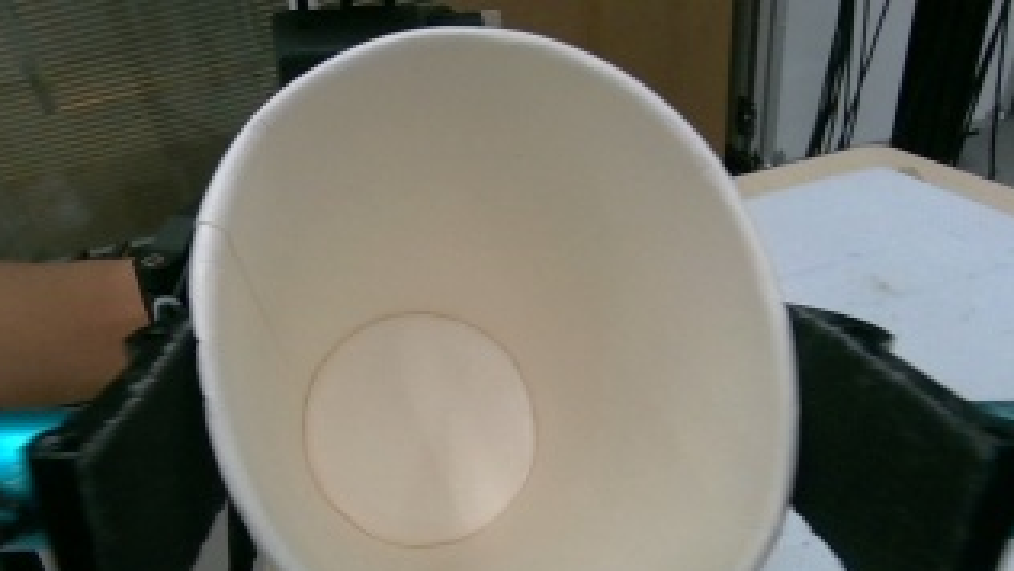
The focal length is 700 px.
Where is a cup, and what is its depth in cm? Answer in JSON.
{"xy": [421, 425], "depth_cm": 16.4}
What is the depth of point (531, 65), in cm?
10.2
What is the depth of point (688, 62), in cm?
176.5
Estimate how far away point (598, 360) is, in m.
0.137
